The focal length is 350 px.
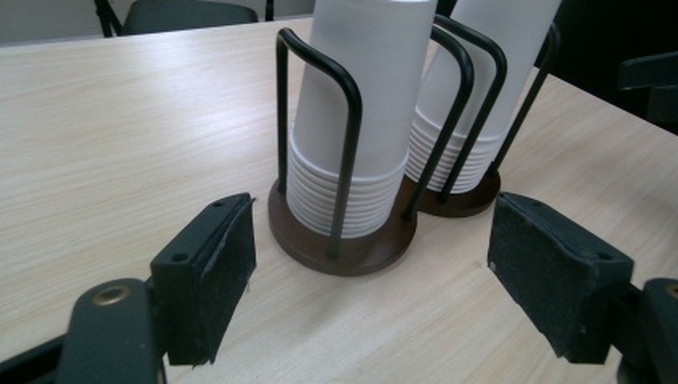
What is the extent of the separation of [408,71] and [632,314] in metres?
0.13

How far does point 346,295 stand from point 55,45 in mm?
418

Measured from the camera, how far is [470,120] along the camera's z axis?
0.759 feet

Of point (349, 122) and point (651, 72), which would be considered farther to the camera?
point (651, 72)

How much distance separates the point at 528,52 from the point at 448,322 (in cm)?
17.0

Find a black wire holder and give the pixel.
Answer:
(339,172)

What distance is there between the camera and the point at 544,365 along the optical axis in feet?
0.64

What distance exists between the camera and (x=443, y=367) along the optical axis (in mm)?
188

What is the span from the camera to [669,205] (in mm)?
322

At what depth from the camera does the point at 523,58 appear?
210 mm

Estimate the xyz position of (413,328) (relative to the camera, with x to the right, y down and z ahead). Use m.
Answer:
(0.043, 0.079, 0.202)

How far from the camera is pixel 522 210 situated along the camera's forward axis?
0.291 feet

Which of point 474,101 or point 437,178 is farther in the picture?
point 437,178

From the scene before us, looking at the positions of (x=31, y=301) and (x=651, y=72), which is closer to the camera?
(x=31, y=301)

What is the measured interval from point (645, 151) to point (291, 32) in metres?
0.43

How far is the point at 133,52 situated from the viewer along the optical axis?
1.280 feet

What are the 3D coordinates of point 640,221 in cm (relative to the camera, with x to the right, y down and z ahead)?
(26.1, 2.5, 29.8)

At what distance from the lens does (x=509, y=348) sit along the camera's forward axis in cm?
20.1
